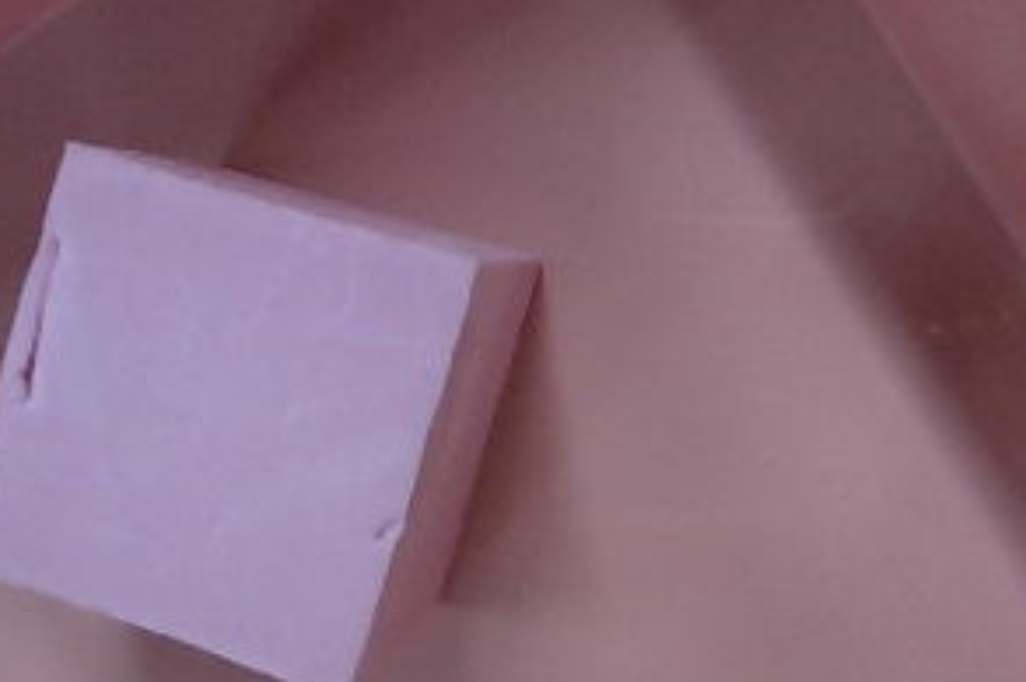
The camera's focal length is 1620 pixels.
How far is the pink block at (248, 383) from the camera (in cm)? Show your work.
Real size ≈ 6.4 cm
Edges: (172, 635), (305, 197)
Size in the image = √((305 − 172)² + (635 − 197)²) = 458 px
Depth = focal length × real size / size in the image = 1620 × 6.4 / 458 = 22.6 cm
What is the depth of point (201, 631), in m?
0.223
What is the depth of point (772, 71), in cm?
26.5
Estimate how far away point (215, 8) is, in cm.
28.2
